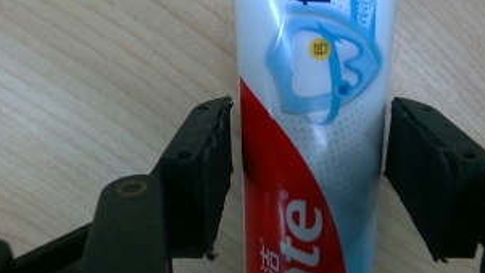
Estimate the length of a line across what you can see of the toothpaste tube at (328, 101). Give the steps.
True size ≈ 3.4 cm
Endpoints: (242, 101), (385, 101)
Size in the image = 385 - 242 = 143 px
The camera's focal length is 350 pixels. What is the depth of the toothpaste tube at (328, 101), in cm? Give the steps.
Distance from the camera = focal length × true size / size in the image = 350 × 3.4 / 143 = 8.3 cm
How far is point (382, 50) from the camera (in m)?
0.093
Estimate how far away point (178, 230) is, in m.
0.071
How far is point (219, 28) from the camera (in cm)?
11.4
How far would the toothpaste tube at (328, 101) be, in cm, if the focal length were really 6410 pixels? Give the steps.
Distance from the camera = focal length × true size / size in the image = 6410 × 3.4 / 143 = 152.4 cm
